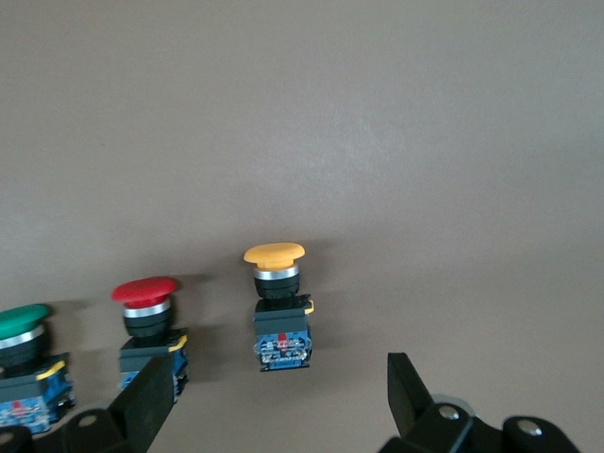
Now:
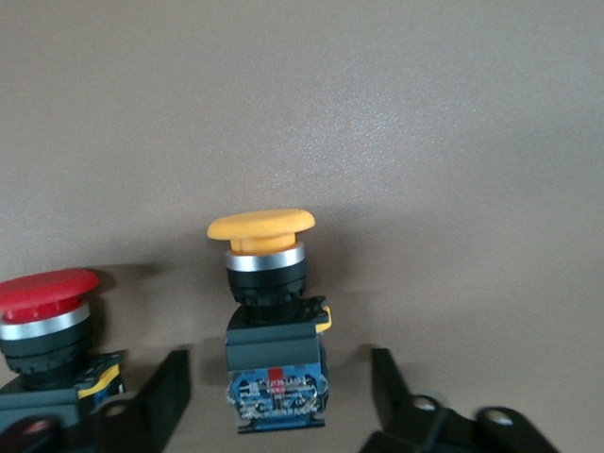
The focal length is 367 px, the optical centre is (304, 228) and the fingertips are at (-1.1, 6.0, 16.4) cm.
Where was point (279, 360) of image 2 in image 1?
[284, 329]
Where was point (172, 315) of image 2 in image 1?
[218, 305]
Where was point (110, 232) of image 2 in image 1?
[179, 255]
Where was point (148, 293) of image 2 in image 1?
[203, 292]
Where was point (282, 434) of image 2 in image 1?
[285, 372]
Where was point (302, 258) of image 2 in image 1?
[297, 272]
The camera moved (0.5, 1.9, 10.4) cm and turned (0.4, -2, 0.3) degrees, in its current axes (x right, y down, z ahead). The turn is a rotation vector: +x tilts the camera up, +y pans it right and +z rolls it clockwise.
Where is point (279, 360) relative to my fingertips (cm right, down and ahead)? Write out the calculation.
In image 1: (284, 329)
Lens distortion: small
Without the rotation = (284, 329) rotated by (-0.4, 2, -0.3) degrees = (297, 332)
Disparity in y = 332 - 360 = -28 px
Pixels from centre = 332 - 228 = 104 px
Depth = (focal length * move down - pixels from centre * move ahead) / disparity = (367 * 1.9 - 104 * 10.4) / (-28) = (697.3 - 1081.6) / (-28) = -384.3 / (-28) = 13.7 cm
Right of the camera = (x - centre x) * depth / focal length = (279 - 304) * 13.7 / 367 = -0.9 cm
Down from the camera = (y - centre y) * depth / focal length = (360 - 228) * 13.7 / 367 = 4.9 cm
Offset = (right, down, depth) - fingertips = (-0.9, 4.9, 13.7) - (-1.1, 6.0, 16.4) = (0.2, -1.1, -2.7) cm
Between the fingers? maybe
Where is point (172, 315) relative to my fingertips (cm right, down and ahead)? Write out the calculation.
In image 1: (218, 305)
Lens distortion: small
Without the rotation = (218, 305) rotated by (-0.4, 2, -0.3) degrees = (232, 308)
Disparity in x = 232 - 172 = 60 px
Pixels from centre = 232 - 304 = -72 px
Depth = (focal length * move right - pixels from centre * move ahead) / disparity = (367 * 0.5 - (-72) * 10.4) / 60 = (183.5 - (-748.8)) / 60 = 932.3 / 60 = 15.5 cm
Right of the camera = (x - centre x) * depth / focal length = (172 - 304) * 15.5 / 367 = -5.6 cm
Down from the camera = (y - centre y) * depth / focal length = (315 - 228) * 15.5 / 367 = 3.7 cm
Offset = (right, down, depth) - fingertips = (-5.6, 3.7, 15.5) - (-1.1, 6.0, 16.4) = (-4.5, -2.3, -0.9) cm
Between the fingers? no
